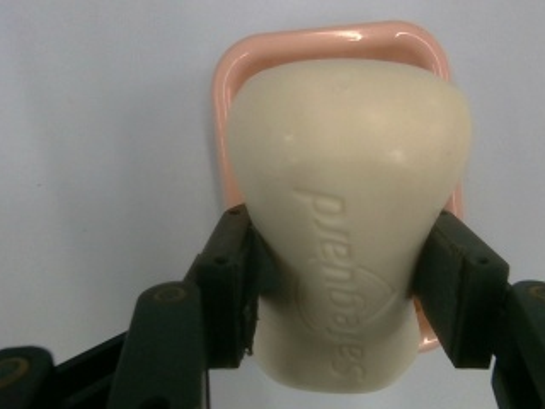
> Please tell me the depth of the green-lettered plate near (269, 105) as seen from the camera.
I don't see any green-lettered plate in this image.
> how far apart the spot at pixel (331, 137) and the pink soap dish near (334, 38)
I get 9.4 cm.
